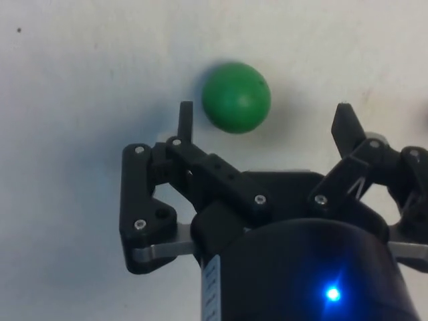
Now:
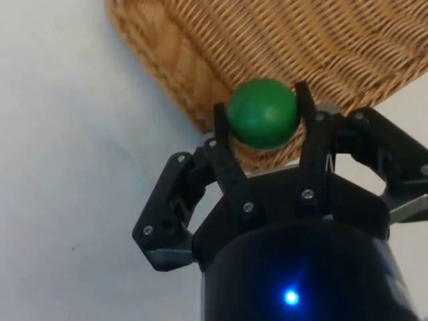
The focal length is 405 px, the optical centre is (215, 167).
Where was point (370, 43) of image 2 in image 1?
out of view
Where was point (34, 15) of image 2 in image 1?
out of view
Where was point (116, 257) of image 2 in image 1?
[100, 78]
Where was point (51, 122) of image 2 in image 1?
out of view
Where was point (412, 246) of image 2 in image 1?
out of view
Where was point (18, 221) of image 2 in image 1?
out of view
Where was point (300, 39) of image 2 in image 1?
out of view
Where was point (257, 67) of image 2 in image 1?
out of view
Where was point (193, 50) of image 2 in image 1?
out of view
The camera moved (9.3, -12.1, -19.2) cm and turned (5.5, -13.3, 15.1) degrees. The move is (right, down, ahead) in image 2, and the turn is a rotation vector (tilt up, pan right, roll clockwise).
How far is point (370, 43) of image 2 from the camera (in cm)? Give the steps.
Match in image 1: out of view, so can't triangulate
Depth by eye ≈ 33.6 cm
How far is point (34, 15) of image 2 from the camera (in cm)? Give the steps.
Match in image 1: out of view, so can't triangulate
Depth by eye ≈ 32.5 cm
